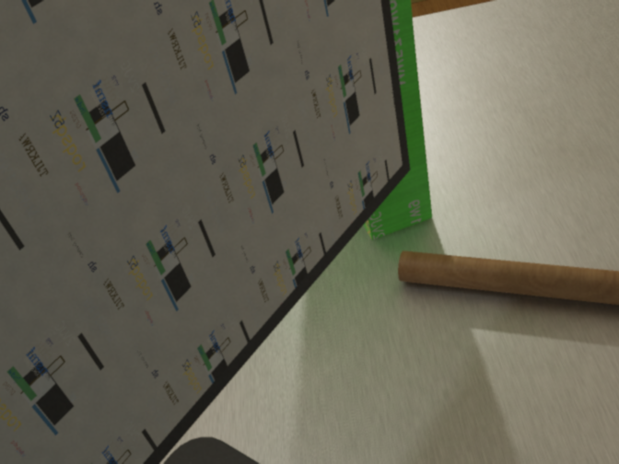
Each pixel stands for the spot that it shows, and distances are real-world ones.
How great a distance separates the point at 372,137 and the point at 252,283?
115 mm

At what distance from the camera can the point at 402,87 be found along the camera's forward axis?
0.526m

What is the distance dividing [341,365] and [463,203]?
19.6 centimetres

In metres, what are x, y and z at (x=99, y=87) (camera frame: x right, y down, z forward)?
(-0.073, -0.050, 0.248)

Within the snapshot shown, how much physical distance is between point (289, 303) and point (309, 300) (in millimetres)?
192

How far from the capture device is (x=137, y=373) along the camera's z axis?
1.006 ft

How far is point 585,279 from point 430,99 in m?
0.308

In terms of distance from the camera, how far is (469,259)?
0.545 meters

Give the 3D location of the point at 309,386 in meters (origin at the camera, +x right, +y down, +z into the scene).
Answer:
(0.000, 0.113, 0.519)

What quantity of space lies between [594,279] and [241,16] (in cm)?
34.1

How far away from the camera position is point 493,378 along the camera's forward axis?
0.493m

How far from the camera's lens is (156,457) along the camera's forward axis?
0.335 m

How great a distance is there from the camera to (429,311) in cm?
54.7

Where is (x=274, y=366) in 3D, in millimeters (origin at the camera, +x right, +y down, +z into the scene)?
(-26, 102, 538)

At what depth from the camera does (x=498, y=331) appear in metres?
0.521

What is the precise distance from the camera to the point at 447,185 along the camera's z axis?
64.9 cm

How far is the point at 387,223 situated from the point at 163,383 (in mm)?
324

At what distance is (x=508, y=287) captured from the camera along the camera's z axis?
53.0 centimetres
